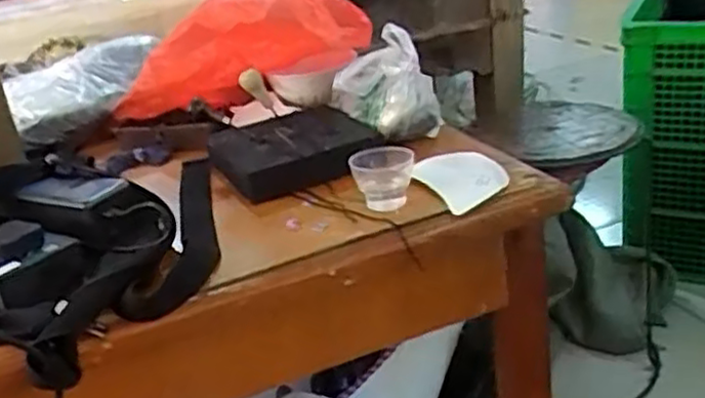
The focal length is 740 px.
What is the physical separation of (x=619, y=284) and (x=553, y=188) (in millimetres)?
783

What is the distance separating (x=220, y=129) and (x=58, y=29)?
45.6 centimetres

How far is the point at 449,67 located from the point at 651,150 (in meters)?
0.41

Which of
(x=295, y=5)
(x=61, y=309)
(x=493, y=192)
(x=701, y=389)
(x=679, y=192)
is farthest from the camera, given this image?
(x=679, y=192)

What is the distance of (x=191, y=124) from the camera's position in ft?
2.71

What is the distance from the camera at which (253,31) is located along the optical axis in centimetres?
85.7

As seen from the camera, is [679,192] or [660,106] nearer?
[660,106]

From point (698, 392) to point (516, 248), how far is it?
716 mm

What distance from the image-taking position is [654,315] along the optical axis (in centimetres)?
136.3

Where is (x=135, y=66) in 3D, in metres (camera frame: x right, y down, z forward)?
(-0.280, -0.172, 0.959)

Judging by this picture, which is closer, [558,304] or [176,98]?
[176,98]

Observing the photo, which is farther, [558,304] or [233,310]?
[558,304]

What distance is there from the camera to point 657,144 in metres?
1.36

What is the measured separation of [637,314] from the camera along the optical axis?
4.436 ft

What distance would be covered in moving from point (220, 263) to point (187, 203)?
0.531 ft

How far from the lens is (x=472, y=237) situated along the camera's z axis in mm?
625

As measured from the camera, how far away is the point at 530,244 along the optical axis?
0.68 m

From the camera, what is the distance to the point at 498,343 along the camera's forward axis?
2.750 feet

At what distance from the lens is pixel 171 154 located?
0.84 meters

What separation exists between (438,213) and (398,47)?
0.22 meters

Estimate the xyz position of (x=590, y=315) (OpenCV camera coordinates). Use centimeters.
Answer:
(40.8, 19.9, 127.1)

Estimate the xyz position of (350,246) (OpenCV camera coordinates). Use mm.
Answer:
(-1, 38, 590)

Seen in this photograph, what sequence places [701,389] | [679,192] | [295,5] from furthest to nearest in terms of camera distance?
[679,192] > [701,389] > [295,5]
